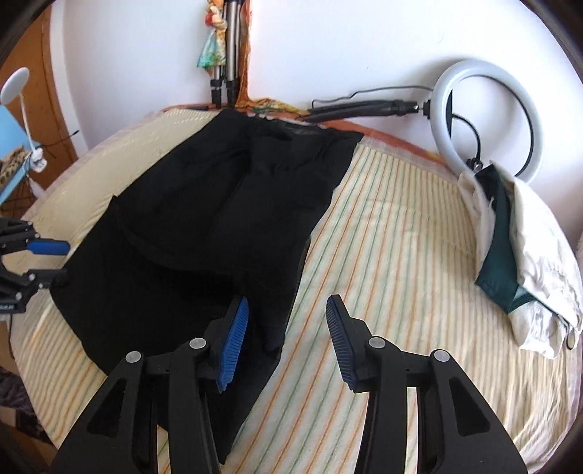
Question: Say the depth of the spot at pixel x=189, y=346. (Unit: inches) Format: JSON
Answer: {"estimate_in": 2.8}

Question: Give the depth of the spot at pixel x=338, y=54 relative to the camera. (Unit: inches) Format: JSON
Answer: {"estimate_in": 11.9}

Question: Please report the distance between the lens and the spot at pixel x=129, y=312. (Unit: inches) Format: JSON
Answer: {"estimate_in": 5.1}

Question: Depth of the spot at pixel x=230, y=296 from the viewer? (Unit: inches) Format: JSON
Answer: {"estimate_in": 5.6}

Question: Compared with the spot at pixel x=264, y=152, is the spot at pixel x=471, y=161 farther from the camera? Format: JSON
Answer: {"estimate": true}

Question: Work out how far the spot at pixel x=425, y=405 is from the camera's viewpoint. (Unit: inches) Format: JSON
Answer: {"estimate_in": 1.9}

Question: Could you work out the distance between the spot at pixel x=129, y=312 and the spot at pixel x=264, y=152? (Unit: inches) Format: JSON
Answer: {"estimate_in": 7.8}

